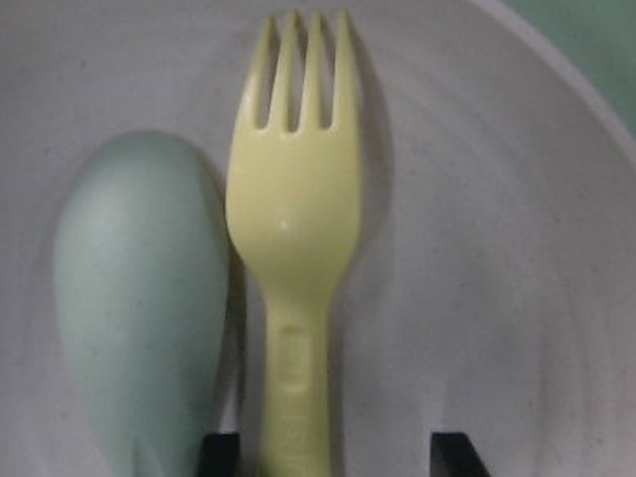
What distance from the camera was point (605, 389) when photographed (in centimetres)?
15.3

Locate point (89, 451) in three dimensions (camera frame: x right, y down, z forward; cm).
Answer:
(-4.9, 4.6, 16.5)

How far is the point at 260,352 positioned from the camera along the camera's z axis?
0.529 ft

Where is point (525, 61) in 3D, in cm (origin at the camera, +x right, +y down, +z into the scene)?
(3.6, -3.1, 13.3)

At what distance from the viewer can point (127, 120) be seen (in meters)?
0.156

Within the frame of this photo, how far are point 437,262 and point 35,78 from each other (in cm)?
9.1

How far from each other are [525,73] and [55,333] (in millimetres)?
108

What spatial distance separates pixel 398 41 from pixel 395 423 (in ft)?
0.255

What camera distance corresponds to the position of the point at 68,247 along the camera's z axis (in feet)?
0.482

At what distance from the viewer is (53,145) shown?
0.515ft

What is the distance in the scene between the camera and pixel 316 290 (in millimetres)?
147

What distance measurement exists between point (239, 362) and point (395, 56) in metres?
0.071

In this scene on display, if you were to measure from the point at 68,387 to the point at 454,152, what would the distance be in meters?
0.095

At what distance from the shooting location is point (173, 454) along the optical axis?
149 mm

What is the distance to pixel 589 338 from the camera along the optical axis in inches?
5.99

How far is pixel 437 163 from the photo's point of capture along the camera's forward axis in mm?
154

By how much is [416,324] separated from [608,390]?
1.51 inches

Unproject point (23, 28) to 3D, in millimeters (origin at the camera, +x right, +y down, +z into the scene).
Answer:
(-58, -41, 145)
